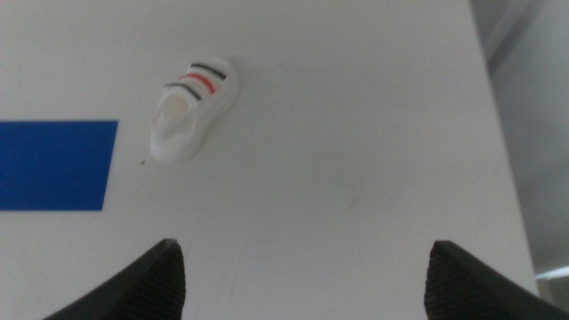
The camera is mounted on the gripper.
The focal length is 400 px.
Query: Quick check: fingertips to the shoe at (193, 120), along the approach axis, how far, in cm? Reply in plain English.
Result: About 30.5 cm along the axis.
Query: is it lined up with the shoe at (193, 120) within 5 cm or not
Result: no
